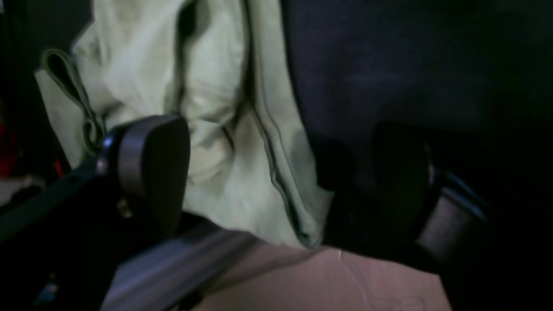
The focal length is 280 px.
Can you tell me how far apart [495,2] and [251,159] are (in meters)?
0.13

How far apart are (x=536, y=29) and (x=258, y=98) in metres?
0.12

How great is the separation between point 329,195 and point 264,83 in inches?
3.02

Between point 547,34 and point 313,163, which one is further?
point 313,163

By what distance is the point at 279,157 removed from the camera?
170mm

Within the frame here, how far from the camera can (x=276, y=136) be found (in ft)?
0.56

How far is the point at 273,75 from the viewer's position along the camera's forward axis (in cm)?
16.3

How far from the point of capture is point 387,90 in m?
0.13

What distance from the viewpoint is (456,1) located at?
105 millimetres

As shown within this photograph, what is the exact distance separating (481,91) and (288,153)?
3.77 inches

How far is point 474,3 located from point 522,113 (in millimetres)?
44

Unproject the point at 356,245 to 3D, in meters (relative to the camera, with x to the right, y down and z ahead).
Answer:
(0.047, 0.053, 0.166)

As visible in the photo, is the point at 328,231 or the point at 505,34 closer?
the point at 505,34

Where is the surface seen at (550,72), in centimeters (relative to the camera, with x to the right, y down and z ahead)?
(9.2, -2.8, 9.4)

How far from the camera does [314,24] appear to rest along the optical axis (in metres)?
0.14

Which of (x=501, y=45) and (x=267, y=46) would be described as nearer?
(x=501, y=45)

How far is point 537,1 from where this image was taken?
0.09 meters

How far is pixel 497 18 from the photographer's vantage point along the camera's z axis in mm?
99

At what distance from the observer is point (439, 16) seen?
10.9 cm

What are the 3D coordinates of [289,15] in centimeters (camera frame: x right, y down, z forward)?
(0.7, -7.4, 15.0)

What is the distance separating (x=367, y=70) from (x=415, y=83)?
0.02 metres
